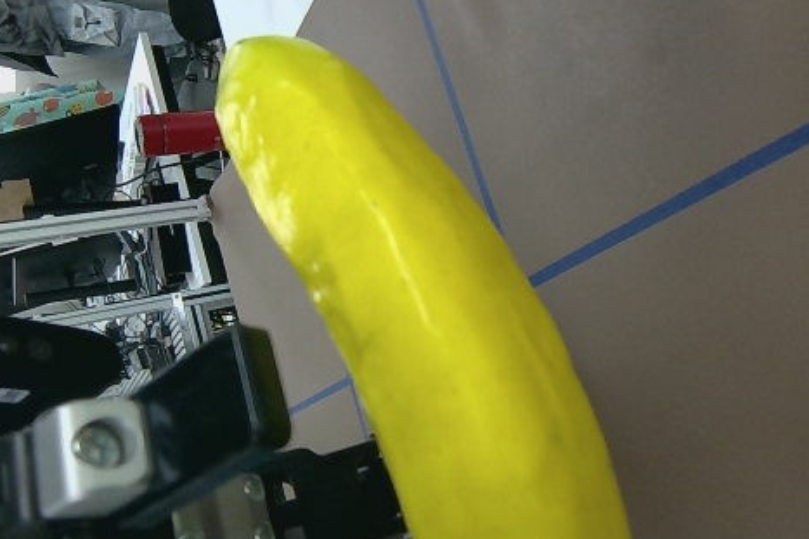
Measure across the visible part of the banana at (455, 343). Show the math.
Physical size ≈ 4.0 cm
Edges: (356, 382), (545, 308)
Size in pixels = √((545 − 356)² + (382 − 308)²) = 203 px
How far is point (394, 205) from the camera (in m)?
0.156
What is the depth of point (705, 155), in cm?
47.1
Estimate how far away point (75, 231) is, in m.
1.242
